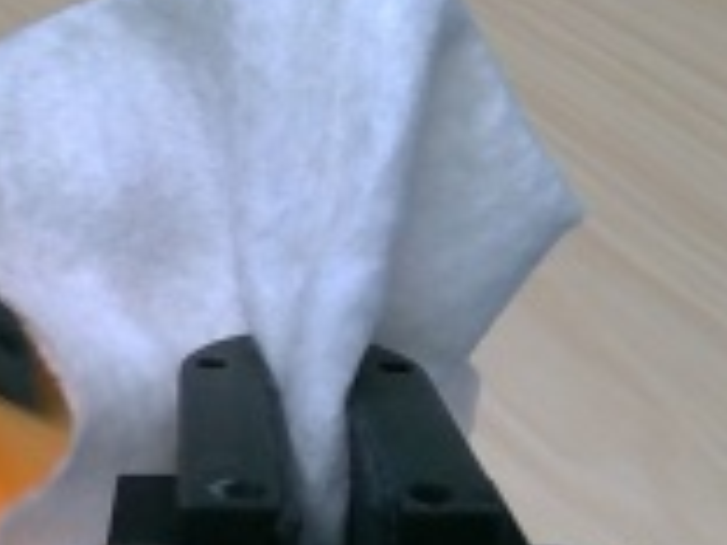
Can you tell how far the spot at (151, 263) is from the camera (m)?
0.110
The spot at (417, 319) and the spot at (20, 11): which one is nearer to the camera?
spot at (417, 319)
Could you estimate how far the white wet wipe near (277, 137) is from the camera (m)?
0.103
